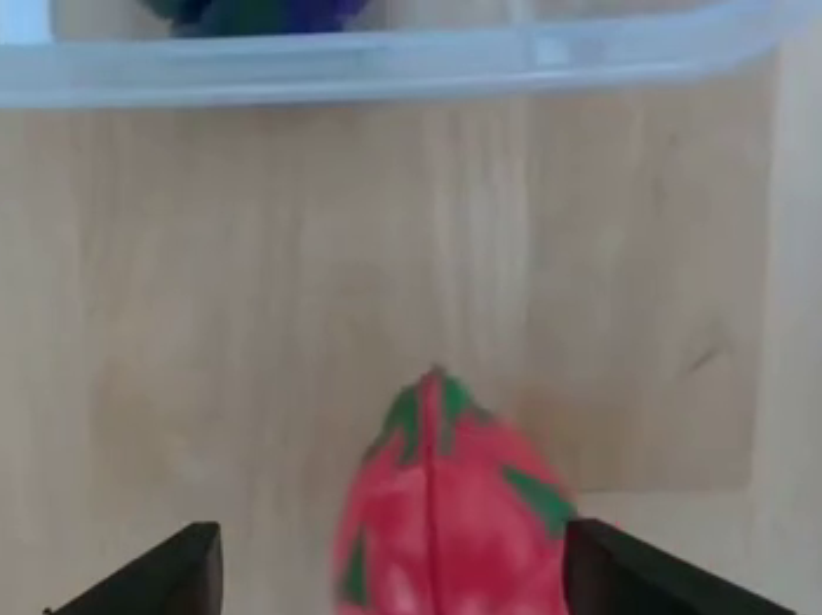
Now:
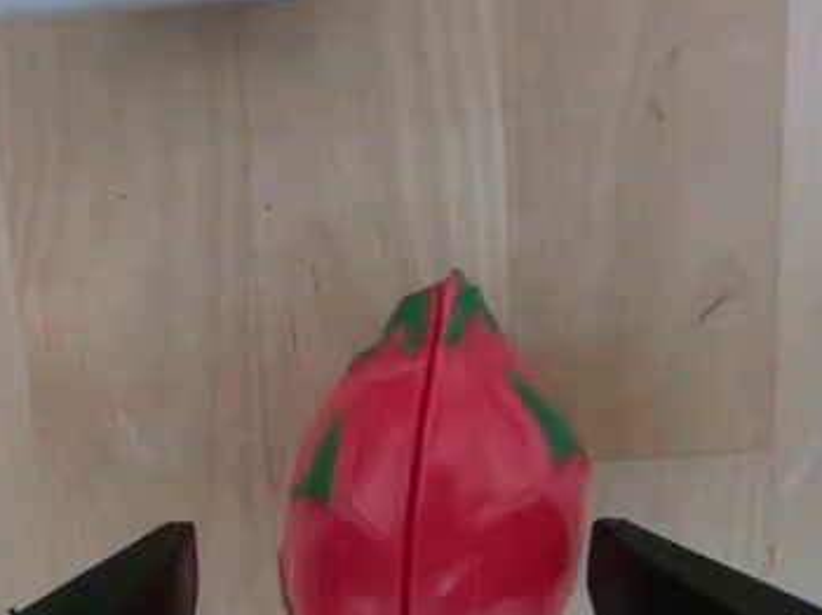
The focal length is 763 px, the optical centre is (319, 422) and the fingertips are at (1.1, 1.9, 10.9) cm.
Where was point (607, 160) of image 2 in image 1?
[614, 227]
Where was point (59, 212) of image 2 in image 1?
[128, 256]
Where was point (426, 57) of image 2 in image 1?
[461, 138]
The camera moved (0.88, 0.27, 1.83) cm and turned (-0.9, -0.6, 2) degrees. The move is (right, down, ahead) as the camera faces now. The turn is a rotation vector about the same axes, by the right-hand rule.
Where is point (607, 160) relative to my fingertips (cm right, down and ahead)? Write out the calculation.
Match in image 1: (614, 227)
Lens distortion: small
Corrected for the turn = (614, 227) rotated by (0.9, 0.6, -2) degrees = (617, 203)
Shift in y = 203 - 160 = 43 px
Pixels from centre = 203 - 422 = -219 px
Depth = (focal length * move down - pixels from centre * move ahead) / shift = (763 * 0.27 - (-219) * 1.83) / 43 = (206.01 - (-400.77)) / 43 = 606.78 / 43 = 14.1 cm
Right of the camera = (x - centre x) * depth / focal length = (607 - 319) * 14.1 / 763 = 5.3 cm
Down from the camera = (y - centre y) * depth / focal length = (160 - 422) * 14.1 / 763 = -4.8 cm
Offset = (right, down, depth) - fingertips = (5.3, -4.8, 14.1) - (1.1, 1.9, 10.9) = (4.2, -6.7, 3.2) cm
Is that point where the fingertips would close? no
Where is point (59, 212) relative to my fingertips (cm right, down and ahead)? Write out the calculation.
Match in image 1: (128, 256)
Lens distortion: small
Corrected for the turn = (128, 256) rotated by (0.9, 0.6, -2) degrees = (130, 251)
Shift in x = 130 - 59 = 71 px
Pixels from centre = 130 - 319 = -189 px
Depth = (focal length * move right - pixels from centre * move ahead) / shift = (763 * 0.88 - (-189) * 1.83) / 71 = (671.44 - (-345.87)) / 71 = 1017.31 / 71 = 14.3 cm
Right of the camera = (x - centre x) * depth / focal length = (59 - 319) * 14.3 / 763 = -4.9 cm
Down from the camera = (y - centre y) * depth / focal length = (212 - 422) * 14.3 / 763 = -3.9 cm
Offset = (right, down, depth) - fingertips = (-4.9, -3.9, 14.3) - (1.1, 1.9, 10.9) = (-6.0, -5.8, 3.4) cm
Is that point where the fingertips would close? no
